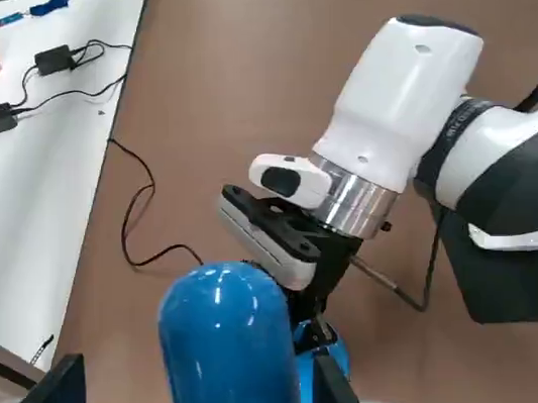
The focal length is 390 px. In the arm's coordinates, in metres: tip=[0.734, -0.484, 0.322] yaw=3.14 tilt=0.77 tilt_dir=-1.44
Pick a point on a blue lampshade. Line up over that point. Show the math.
Blue lampshade: at (231, 360)
Going straight down, the gripper lands at: (201, 360)
Offset right in the picture: about 0.013 m
Offset up in the picture: about -0.004 m
Picture right, in the arm's axes = (cos(yaw), sin(yaw)) = (cos(3.14), sin(3.14)) = (-1.000, 0.002)
Picture up, in the arm's axes = (-sin(yaw), cos(yaw)) = (-0.002, -1.000)
Move = offset right * picture right + offset up * picture up = 0.013 * (-1.000, 0.002) + (-0.004) * (-0.002, -1.000) = (-0.013, 0.004) m
New position = tip + move = (0.734, -0.484) + (-0.013, 0.004) = (0.721, -0.480) m
Length of the move = sqrt((-0.013)^2 + 0.004^2) = 0.014 m
Lined up before moving (within 0.02 m)? 0.014 < 0.02, so yes
